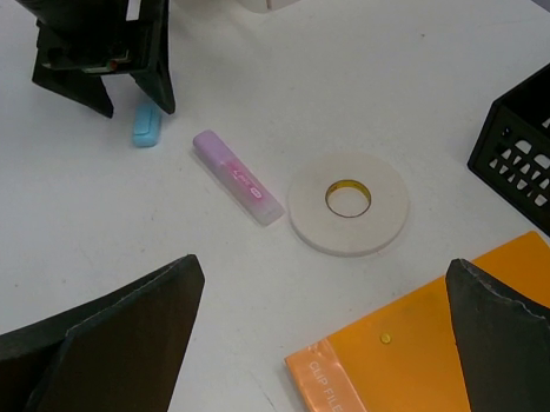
the pink highlighter observed depth: 433 mm
estimated width of the tape roll: 110 mm
more remote of the tape roll and the orange folder: the tape roll
the pink highlighter grasp width: 27 mm
the pink highlighter near 213,152 distance from the tape roll near 355,232: 154 mm
